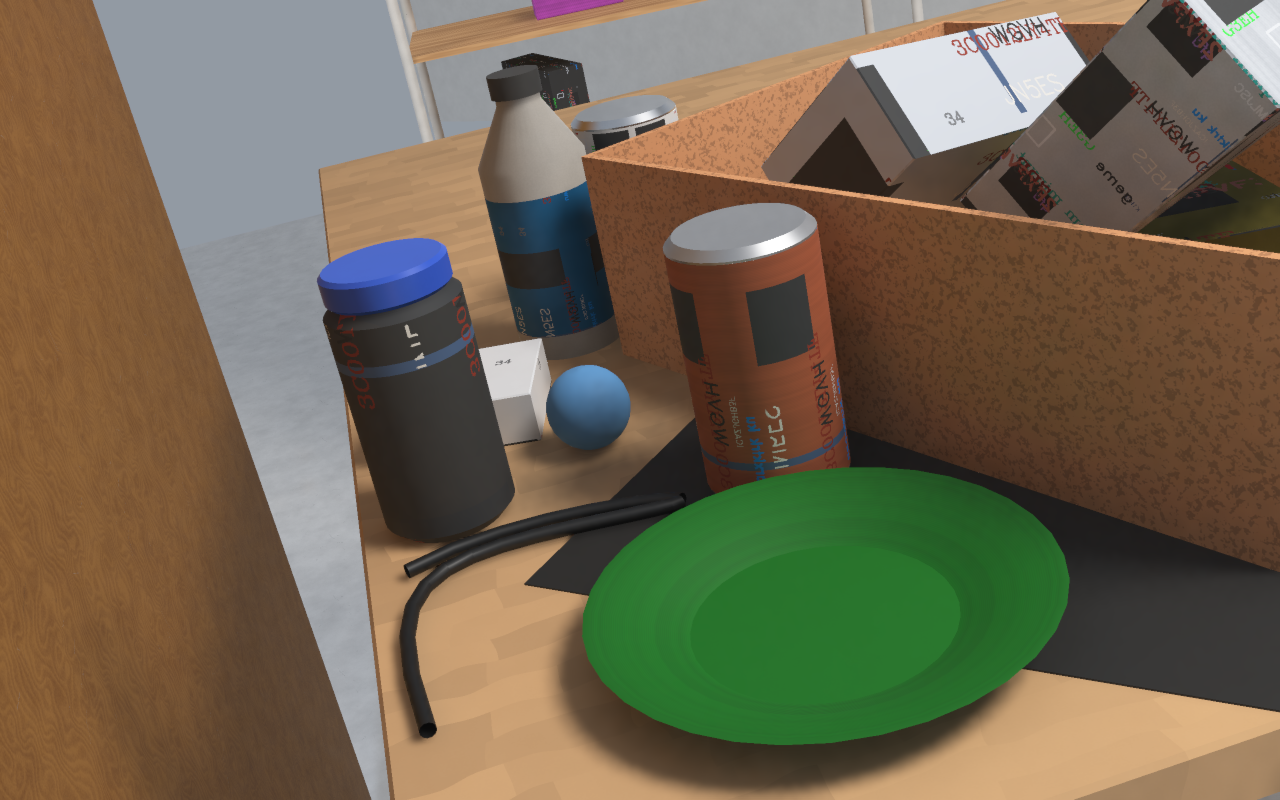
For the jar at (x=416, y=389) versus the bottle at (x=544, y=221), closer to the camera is the jar.
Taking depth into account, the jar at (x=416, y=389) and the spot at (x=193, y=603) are 0.52m apart.
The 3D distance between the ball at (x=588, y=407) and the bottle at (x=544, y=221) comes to 0.15m.
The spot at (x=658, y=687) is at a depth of 0.47m.
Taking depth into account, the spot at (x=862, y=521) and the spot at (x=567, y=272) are 0.29m apart.
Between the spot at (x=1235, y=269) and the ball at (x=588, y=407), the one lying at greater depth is the ball at (x=588, y=407).
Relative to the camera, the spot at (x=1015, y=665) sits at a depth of 0.43m.
